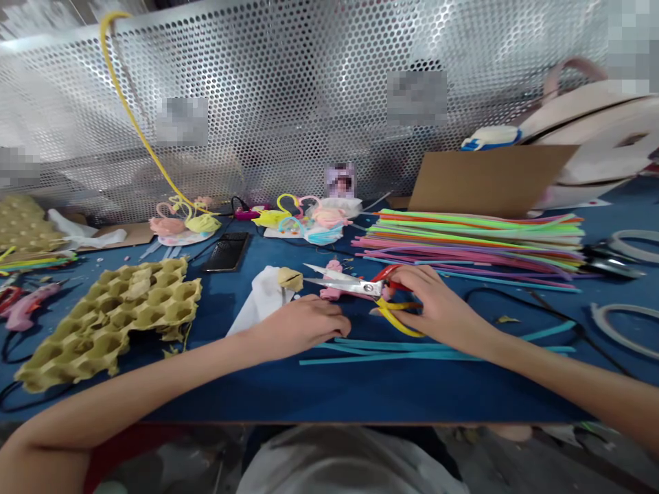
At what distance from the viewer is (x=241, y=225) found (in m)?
0.579

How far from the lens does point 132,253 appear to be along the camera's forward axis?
0.490 m

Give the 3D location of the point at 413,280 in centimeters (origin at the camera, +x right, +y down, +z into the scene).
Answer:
(9.6, 5.3, 28.0)

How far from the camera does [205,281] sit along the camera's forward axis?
15.82 inches

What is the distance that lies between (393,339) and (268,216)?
1.330ft

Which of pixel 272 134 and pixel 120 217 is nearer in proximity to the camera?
pixel 272 134

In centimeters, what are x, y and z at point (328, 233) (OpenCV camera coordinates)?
(-0.5, -3.7, 44.9)

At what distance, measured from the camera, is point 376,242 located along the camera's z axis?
46.3 cm

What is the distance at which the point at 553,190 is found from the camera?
1.608ft

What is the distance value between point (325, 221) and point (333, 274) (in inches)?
11.38

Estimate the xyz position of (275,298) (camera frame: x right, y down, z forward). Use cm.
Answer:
(-9.4, 11.7, 35.9)

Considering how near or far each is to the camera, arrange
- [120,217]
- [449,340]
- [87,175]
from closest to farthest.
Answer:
1. [449,340]
2. [87,175]
3. [120,217]

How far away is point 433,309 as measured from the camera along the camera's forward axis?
10.22 inches

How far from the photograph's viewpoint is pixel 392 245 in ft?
1.496

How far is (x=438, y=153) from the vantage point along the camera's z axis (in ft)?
1.479

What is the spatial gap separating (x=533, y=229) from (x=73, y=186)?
104.3cm

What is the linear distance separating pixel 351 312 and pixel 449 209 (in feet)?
1.218

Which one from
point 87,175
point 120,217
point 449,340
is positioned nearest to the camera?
point 449,340

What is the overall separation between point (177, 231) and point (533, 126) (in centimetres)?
79.6

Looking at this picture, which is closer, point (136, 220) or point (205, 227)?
point (205, 227)

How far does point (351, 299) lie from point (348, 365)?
0.119 meters

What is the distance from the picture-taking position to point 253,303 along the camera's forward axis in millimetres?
347

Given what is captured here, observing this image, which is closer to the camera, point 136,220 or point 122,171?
point 122,171
